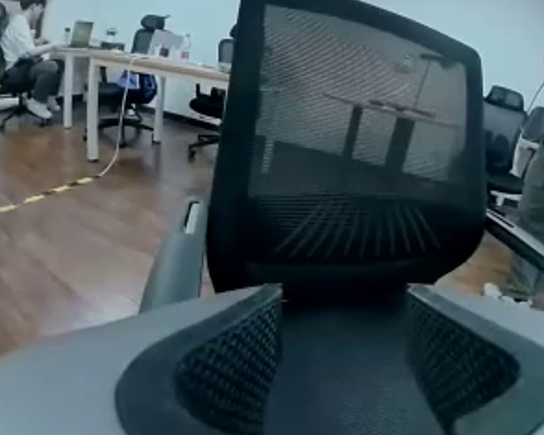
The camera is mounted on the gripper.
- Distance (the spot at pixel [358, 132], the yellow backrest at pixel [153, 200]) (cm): not visible
- farther from viewpoint the spot at pixel [333, 267] vs the spot at pixel [167, 239]: spot at pixel [333, 267]
- backrest in frame: true
- estimated depth of the spot at pixel [435, 50] (cm): 38.1
